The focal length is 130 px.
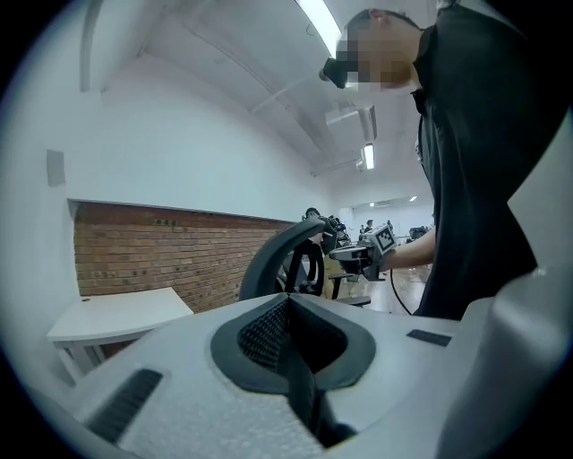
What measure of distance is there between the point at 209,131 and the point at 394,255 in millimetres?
1877

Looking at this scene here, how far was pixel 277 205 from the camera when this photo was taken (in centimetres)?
215.2

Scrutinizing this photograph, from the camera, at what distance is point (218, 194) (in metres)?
1.325

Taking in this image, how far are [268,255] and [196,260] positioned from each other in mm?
1386

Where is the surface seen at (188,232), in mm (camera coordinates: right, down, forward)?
(-953, 55, 1133)

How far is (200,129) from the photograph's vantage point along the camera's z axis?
1125 mm

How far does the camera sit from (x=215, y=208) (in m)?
1.286

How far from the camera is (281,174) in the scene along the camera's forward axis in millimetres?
2309

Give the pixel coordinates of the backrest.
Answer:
(277, 255)

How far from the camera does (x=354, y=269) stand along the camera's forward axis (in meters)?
0.386

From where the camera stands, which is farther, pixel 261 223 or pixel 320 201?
pixel 320 201

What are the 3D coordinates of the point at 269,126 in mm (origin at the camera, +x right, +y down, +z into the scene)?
(-323, -1824, 2131)

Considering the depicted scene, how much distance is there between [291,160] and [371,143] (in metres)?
1.661

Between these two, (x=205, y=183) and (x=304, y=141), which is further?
(x=304, y=141)

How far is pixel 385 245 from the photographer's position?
0.333m

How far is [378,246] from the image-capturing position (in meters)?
0.333

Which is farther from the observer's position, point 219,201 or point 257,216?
point 257,216

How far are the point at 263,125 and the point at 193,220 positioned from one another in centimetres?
192.0
